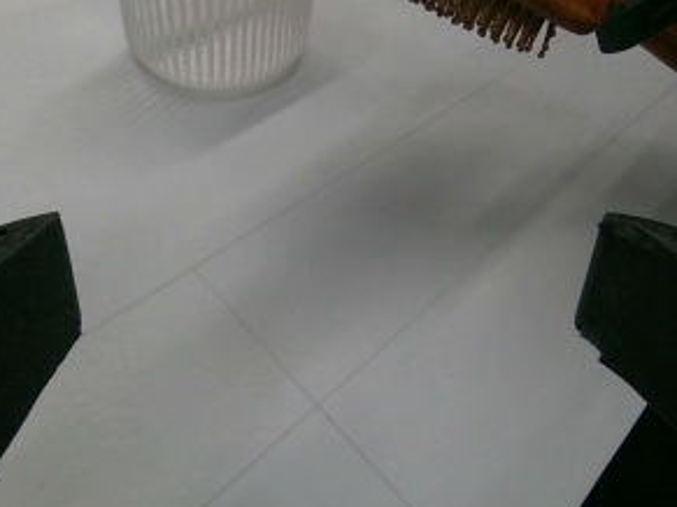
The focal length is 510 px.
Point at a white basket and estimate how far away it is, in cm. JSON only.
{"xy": [222, 45], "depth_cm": 29.6}
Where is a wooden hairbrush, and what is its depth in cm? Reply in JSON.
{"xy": [510, 19], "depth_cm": 22.0}
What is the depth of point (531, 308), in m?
0.274
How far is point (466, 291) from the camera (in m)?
0.273
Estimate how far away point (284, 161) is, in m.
0.305
